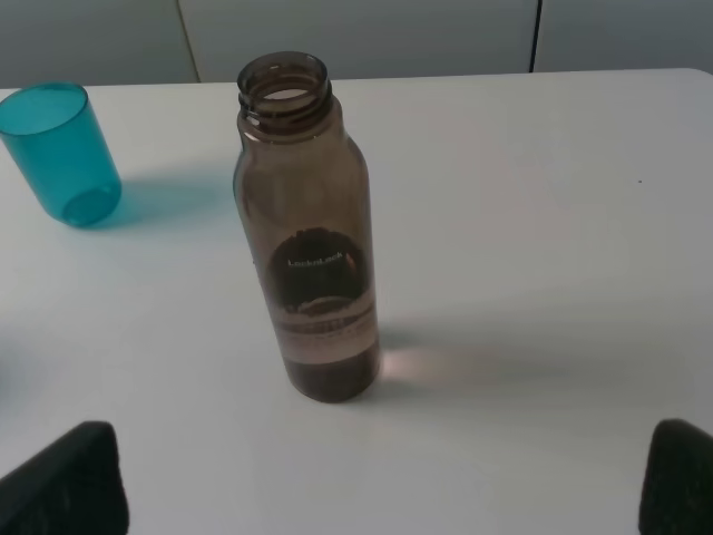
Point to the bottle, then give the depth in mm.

(311, 256), 321 millimetres

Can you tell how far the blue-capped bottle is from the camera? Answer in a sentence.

No blue-capped bottle in view, so I can't say.

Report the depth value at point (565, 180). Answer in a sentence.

The camera depth at point (565, 180) is 544 millimetres.

